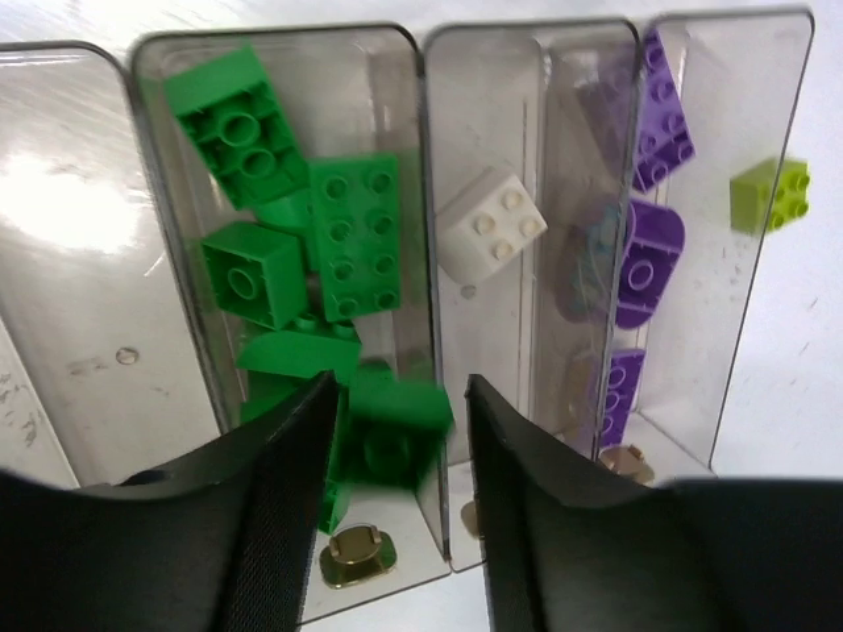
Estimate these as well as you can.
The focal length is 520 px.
Which side of the dark green lego located at (224,104), right or left in the camera view, faces away from the yellow-green lego located at (751,190)? Left.
A curtain drawn across the picture starting from the right side would cover which first, the dark green lego located at (224,104) or the yellow-green lego located at (751,190)? The yellow-green lego.
